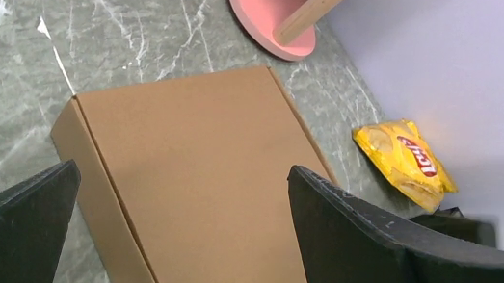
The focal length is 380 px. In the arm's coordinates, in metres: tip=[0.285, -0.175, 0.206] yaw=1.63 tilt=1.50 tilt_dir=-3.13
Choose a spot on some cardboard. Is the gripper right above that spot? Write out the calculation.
Cardboard: pixel (185, 160)
Going straight down, the gripper lands at: (49, 270)
Error right in the picture ≈ 0.073 m
Error up in the picture ≈ 0.087 m
Picture right, in the arm's axes = (cos(yaw), sin(yaw)) = (cos(1.63), sin(1.63)) = (-0.059, 0.998)
Picture up, in the arm's axes = (-sin(yaw), cos(yaw)) = (-0.998, -0.059)
Move = error right × picture right + error up × picture up = 0.073 × (-0.059, 0.998) + 0.087 × (-0.998, -0.059) = (-0.091, 0.068) m
Target = tip + move = (0.285, -0.175) + (-0.091, 0.068) = (0.194, -0.107) m
Length of the move = √((-0.091)² + 0.068²) = 0.114 m
Lined up (within 0.02 m)? 0.114 ≥ 0.02, so no
